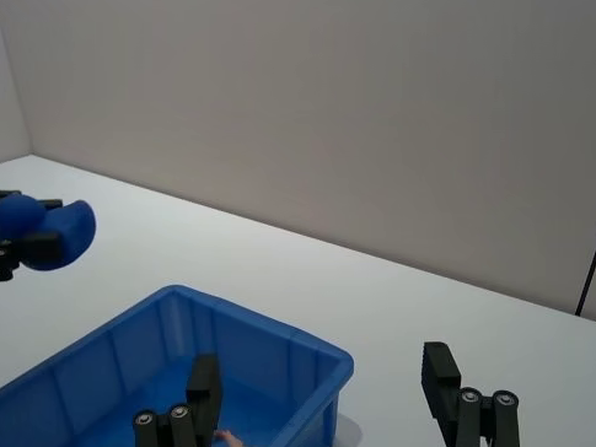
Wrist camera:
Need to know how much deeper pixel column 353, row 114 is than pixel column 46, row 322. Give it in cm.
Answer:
7.2 cm
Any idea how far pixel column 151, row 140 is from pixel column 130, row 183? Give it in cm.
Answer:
10.0 cm
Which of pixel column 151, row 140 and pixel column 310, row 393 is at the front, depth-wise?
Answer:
pixel column 310, row 393
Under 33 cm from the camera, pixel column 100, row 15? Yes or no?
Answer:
no
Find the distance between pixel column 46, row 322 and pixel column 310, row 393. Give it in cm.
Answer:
28.6 cm
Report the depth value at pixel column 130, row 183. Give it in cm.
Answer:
81.2 cm
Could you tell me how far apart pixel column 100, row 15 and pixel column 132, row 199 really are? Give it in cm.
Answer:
27.0 cm
